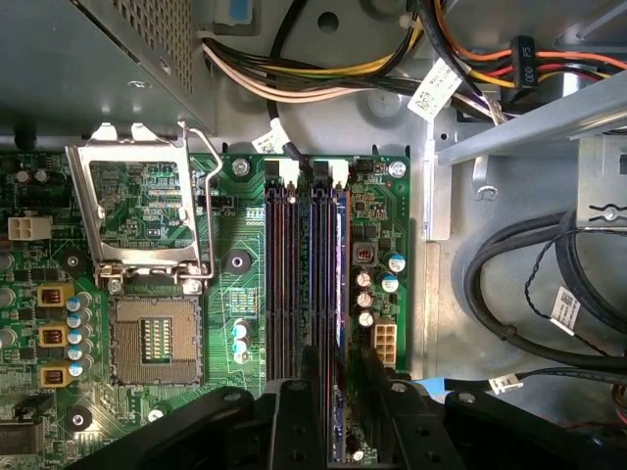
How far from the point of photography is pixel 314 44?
0.601 ft

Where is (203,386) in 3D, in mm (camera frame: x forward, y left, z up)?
(182, 53, -69)

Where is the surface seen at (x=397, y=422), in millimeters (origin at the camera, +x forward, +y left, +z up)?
(90, -19, -43)

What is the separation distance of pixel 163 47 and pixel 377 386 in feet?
0.39

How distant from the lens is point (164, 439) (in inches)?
3.15

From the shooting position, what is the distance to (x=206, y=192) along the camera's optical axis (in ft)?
0.52

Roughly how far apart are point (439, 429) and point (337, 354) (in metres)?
0.08

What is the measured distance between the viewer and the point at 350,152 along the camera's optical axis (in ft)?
0.61

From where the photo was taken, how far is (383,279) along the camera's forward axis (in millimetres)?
175

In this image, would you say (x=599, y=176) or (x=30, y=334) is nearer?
(x=599, y=176)

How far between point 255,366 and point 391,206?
9.9 centimetres

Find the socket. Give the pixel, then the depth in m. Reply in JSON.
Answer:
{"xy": [156, 339], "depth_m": 0.178}

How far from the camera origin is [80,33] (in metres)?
0.08

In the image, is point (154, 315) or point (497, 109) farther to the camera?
point (154, 315)

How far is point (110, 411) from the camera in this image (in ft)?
0.59

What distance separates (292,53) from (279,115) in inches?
1.18

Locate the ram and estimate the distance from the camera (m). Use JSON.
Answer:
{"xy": [334, 431], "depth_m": 0.173}

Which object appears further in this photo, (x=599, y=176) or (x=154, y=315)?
(x=154, y=315)

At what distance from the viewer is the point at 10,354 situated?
0.18 metres
